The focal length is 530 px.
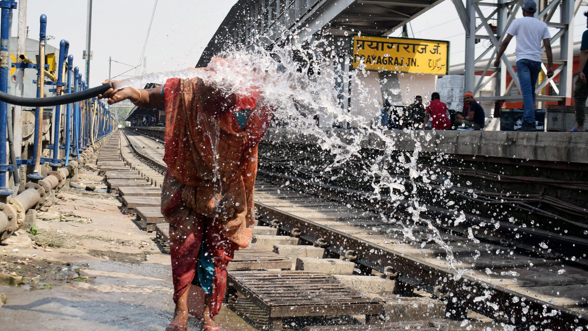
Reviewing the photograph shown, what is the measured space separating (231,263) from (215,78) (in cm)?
166

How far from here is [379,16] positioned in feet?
55.5

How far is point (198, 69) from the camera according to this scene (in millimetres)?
3029

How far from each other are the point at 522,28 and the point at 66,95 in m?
6.36

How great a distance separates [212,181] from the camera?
2960mm

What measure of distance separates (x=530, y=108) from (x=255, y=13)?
22.9m

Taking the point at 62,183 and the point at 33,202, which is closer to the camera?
the point at 33,202

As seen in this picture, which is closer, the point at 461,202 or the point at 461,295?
the point at 461,295

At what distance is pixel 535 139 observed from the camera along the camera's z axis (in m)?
5.52

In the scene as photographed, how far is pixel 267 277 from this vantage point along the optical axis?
3.73m

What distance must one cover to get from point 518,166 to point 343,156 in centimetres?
528

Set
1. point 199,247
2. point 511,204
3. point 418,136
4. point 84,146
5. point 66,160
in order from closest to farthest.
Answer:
point 199,247 → point 511,204 → point 418,136 → point 66,160 → point 84,146

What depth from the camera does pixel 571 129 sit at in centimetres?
670

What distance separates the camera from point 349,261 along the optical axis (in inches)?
186

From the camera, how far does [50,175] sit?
7508 mm

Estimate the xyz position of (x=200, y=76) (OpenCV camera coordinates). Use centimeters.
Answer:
(-51, -48, 290)

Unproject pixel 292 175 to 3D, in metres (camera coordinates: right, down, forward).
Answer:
(-0.03, 0.24, 12.44)

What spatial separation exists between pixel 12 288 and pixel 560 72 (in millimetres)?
8743

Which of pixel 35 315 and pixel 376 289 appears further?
pixel 376 289

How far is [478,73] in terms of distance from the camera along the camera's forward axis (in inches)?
731

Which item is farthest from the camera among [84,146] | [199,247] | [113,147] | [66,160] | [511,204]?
[113,147]

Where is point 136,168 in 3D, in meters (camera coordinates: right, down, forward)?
(-4.03, 0.09, 13.64)

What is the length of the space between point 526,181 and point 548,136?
2.10 ft
